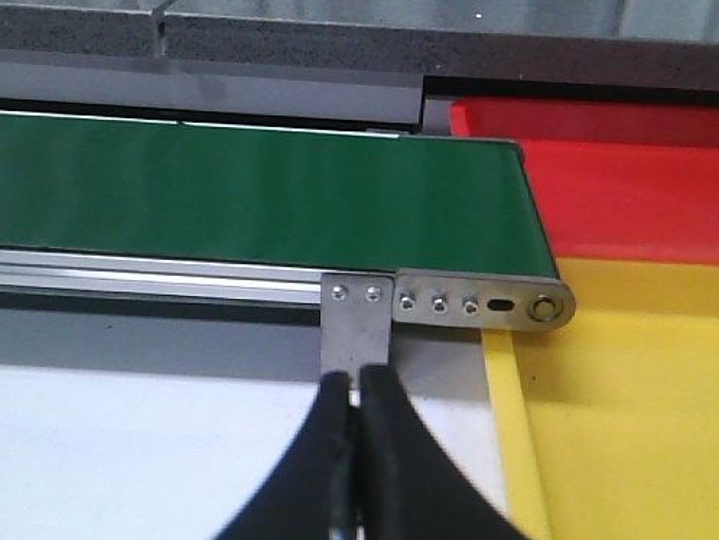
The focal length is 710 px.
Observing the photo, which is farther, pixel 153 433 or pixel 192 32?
pixel 192 32

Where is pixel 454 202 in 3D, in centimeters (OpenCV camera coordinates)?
(5.0, -3.6, 37.8)

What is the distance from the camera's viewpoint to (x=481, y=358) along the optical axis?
0.380 meters

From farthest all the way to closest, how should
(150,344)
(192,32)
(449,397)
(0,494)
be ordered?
(192,32)
(150,344)
(449,397)
(0,494)

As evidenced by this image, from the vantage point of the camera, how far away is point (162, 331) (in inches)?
15.33

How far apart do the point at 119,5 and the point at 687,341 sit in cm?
50.1

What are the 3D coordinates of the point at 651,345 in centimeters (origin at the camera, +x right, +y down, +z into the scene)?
(15.7, 4.0, 39.0)

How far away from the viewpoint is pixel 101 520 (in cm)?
29.1

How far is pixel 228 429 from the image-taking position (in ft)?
1.093

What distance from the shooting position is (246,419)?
0.339 metres

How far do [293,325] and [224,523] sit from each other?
0.128m

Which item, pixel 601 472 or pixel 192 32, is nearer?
pixel 601 472

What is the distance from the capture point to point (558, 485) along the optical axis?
31.1 centimetres

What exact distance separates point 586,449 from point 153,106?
1.581 ft

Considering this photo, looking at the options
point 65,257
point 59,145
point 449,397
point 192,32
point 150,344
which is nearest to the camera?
point 65,257

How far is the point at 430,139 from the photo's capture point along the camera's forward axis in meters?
0.447

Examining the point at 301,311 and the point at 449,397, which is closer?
the point at 449,397

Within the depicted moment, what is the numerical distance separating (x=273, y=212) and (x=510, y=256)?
0.394ft

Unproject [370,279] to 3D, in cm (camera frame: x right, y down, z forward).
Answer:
(0.5, 0.4, 32.2)

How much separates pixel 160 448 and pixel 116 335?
88 mm

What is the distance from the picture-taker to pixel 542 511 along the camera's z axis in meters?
0.272

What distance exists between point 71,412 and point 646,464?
0.262 metres

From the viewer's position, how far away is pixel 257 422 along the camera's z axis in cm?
33.7
